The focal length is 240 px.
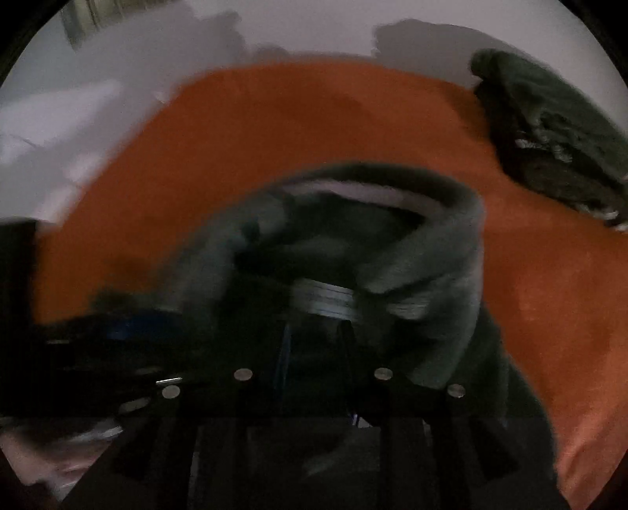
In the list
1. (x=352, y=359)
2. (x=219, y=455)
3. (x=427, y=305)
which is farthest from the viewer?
(x=427, y=305)

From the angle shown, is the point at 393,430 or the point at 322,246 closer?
the point at 393,430

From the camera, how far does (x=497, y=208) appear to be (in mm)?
208

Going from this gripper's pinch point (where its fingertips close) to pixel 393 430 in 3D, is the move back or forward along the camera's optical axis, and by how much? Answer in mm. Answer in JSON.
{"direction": "back", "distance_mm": 75}

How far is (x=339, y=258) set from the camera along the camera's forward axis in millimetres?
164

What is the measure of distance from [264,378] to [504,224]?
0.267 meters

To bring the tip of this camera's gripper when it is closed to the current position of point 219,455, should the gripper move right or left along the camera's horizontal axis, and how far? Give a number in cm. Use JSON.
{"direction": "left", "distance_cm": 2.5}

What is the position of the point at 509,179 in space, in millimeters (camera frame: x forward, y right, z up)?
(223, 261, 114)

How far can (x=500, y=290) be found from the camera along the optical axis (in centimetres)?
16.5

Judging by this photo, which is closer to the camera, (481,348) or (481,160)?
(481,348)

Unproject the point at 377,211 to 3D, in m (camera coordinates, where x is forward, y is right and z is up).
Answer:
(0.175, 0.050, 0.041)

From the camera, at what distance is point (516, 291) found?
16.1cm

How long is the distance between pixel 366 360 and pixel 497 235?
0.678ft

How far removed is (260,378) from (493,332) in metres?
0.152

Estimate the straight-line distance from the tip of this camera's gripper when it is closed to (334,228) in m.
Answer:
0.080

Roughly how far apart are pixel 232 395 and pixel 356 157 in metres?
0.266

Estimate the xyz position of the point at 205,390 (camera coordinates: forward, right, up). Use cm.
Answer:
(6.9, -3.6, -4.3)

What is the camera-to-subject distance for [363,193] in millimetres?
176

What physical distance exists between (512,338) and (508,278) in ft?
0.185

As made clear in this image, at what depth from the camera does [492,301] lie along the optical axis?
6.38 inches

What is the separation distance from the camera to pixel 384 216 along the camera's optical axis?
0.173m

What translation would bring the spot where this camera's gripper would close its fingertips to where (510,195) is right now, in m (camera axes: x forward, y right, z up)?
(0.087, 0.246, 0.124)

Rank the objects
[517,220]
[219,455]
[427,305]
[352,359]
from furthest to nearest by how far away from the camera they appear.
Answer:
[517,220] → [427,305] → [352,359] → [219,455]

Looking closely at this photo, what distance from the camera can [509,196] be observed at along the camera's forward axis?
21.5 cm

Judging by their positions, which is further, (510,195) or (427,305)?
(510,195)

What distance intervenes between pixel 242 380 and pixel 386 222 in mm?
144

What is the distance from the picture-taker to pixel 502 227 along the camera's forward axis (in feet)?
0.640
